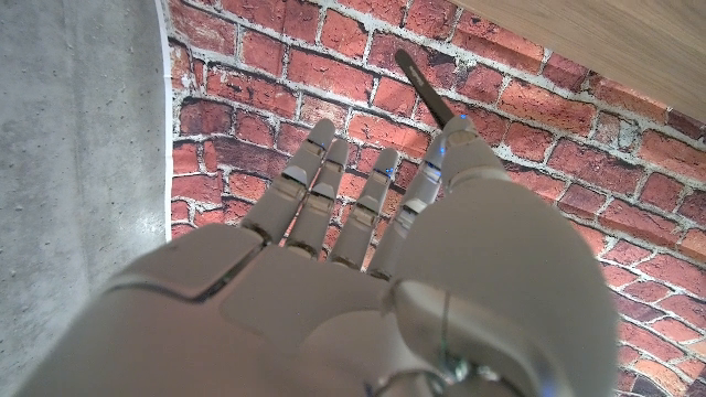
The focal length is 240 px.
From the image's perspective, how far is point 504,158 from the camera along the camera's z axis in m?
0.51

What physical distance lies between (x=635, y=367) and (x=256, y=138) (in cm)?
118.9

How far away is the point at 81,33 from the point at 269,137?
289mm

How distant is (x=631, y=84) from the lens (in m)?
0.46

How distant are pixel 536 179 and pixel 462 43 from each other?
295mm

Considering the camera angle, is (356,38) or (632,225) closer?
(356,38)

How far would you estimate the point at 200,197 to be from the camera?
50.1 centimetres

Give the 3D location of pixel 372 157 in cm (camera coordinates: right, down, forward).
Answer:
(3.5, -10.9, 57.8)

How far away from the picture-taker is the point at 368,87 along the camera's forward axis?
1.678ft

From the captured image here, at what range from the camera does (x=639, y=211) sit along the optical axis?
51.2 cm

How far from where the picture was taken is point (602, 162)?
496mm

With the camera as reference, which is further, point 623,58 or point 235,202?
point 235,202

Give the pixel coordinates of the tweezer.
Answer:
(425,90)

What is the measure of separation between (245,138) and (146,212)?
26.4 centimetres

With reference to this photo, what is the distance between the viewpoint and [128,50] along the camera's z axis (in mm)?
392

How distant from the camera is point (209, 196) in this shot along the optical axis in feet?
1.65

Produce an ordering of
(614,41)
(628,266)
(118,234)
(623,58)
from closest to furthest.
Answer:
(614,41) < (623,58) < (118,234) < (628,266)

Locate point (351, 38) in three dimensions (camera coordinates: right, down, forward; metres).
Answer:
(-0.011, -0.300, 0.472)
